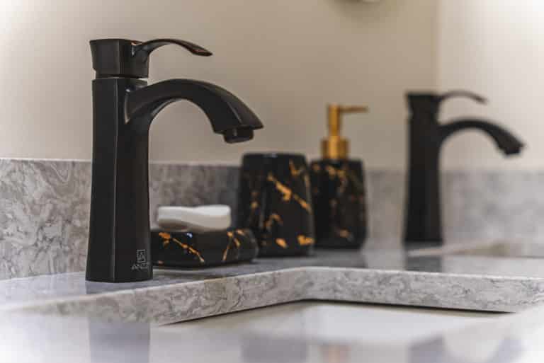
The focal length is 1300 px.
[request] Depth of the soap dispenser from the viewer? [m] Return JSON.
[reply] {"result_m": 1.55}
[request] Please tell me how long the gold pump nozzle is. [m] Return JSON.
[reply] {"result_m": 0.07}
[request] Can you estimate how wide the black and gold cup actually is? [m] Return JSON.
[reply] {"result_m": 0.08}
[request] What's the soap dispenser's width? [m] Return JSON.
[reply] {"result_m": 0.06}
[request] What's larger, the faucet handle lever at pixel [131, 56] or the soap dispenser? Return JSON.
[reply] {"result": "soap dispenser"}
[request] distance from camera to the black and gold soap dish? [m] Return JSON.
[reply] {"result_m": 1.28}
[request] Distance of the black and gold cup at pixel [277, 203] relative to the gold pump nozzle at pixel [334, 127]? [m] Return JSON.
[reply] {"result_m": 0.20}
